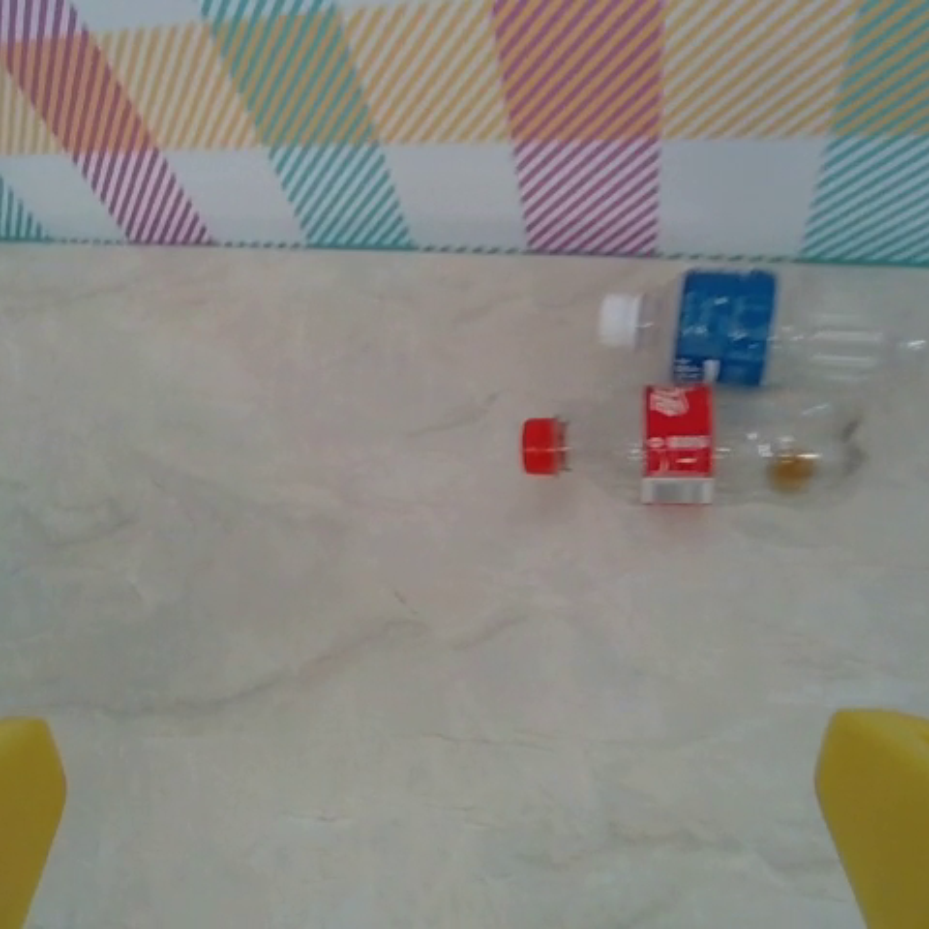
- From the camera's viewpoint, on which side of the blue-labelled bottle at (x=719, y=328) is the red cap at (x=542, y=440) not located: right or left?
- Right.
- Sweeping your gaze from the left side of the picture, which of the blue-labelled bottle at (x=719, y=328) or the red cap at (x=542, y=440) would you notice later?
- The blue-labelled bottle.
